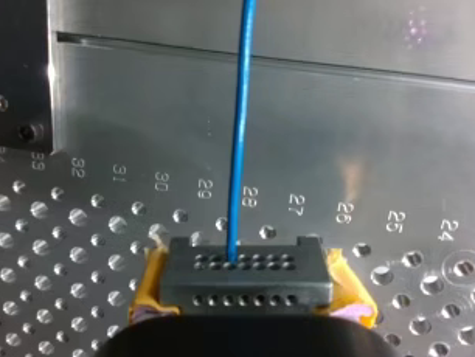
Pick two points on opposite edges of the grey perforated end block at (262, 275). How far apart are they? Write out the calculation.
Physical size: about 3.9 cm
Opposite edges: (162, 275), (328, 275)
Size in the image = 328 - 162 = 166 px
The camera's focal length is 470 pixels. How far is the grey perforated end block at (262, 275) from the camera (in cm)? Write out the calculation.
Depth = focal length * physical size / size in the image = 470 * 3.9 / 166 = 11.0 cm
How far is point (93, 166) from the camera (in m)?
0.211
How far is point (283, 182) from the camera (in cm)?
19.3
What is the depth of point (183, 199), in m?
0.206
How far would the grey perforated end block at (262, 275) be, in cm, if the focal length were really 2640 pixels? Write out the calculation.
Depth = focal length * physical size / size in the image = 2640 * 3.9 / 166 = 62.0 cm
